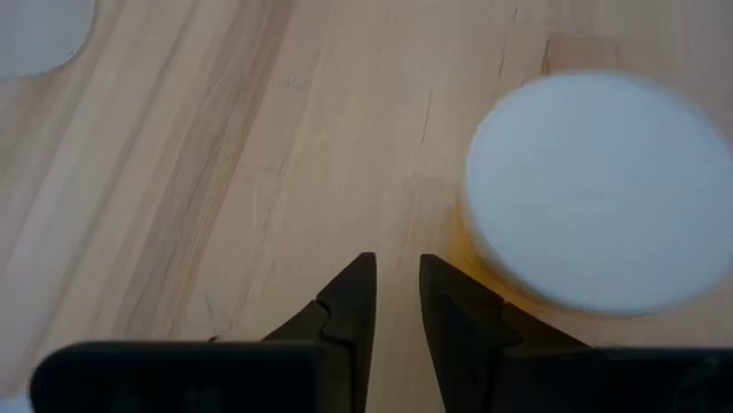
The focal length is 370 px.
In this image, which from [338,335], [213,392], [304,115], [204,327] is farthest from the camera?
[304,115]

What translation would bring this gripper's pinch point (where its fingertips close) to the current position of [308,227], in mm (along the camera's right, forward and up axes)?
(-32, 23, 13)

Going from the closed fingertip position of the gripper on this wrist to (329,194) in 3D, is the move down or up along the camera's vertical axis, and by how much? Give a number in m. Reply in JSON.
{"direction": "up", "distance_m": 0.025}

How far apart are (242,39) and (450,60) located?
0.293 ft

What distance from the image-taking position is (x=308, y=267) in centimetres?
12.8

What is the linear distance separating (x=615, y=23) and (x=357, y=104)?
10.8 centimetres

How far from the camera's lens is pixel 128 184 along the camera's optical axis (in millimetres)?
143

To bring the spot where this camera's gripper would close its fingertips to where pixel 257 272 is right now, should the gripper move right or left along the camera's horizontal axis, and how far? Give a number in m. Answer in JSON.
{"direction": "left", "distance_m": 0.049}

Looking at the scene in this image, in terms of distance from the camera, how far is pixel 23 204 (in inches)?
5.68

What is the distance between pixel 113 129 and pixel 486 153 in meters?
0.154

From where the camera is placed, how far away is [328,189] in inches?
5.35

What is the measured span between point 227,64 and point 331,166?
67 mm

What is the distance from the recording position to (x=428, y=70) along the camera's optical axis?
14.7 cm

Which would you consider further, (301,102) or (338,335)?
(301,102)

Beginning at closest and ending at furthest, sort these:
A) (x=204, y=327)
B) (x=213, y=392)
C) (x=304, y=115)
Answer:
(x=213, y=392)
(x=204, y=327)
(x=304, y=115)

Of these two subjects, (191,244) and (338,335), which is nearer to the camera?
(338,335)

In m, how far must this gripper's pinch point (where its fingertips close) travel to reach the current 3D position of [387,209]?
0.030

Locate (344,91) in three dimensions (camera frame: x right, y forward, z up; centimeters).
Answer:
(-1.0, 14.8, 4.7)

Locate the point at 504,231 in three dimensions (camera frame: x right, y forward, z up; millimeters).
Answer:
(22, 61, -3)

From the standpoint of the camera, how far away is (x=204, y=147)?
145mm

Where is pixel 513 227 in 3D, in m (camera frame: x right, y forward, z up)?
(0.024, 0.061, -0.003)

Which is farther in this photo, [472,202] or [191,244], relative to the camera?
[191,244]

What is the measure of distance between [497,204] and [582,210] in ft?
0.046

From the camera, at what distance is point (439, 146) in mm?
137

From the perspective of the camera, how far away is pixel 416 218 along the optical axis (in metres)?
0.130

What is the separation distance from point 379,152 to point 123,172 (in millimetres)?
101

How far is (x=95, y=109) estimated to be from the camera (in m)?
0.155
